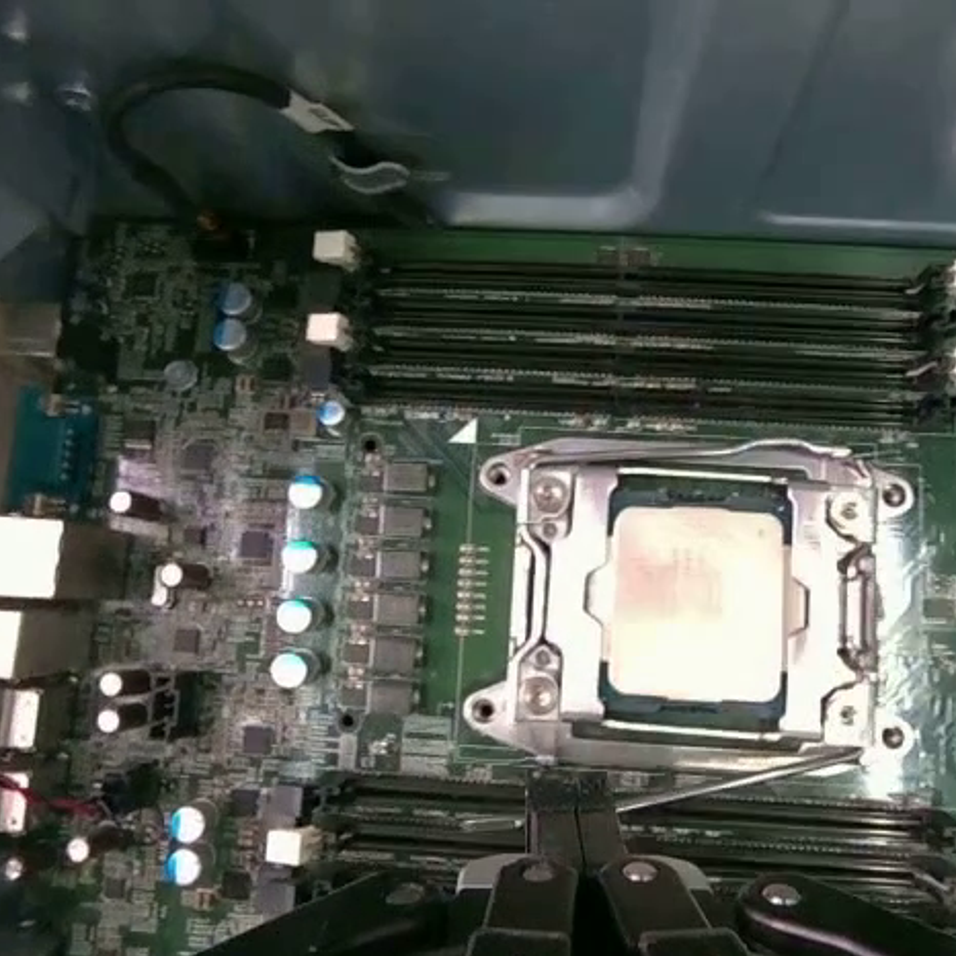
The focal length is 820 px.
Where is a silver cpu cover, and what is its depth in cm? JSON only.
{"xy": [696, 604], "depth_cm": 18.3}
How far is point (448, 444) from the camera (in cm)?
19.9
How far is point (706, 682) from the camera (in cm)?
18.1
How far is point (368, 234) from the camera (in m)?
0.205
